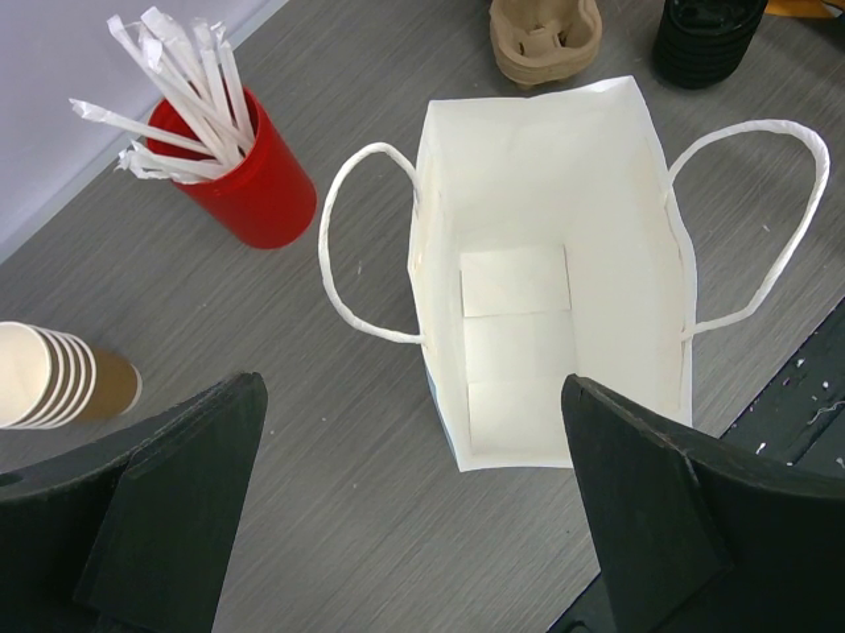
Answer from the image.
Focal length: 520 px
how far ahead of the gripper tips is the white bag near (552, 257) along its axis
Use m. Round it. 0.31 m from the fingertips.
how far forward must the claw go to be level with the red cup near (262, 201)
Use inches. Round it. I'd say 12 in.
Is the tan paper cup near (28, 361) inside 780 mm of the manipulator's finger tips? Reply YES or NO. YES
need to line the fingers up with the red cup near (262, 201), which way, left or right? Hmm, left.
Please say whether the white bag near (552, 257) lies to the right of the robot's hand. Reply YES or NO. YES
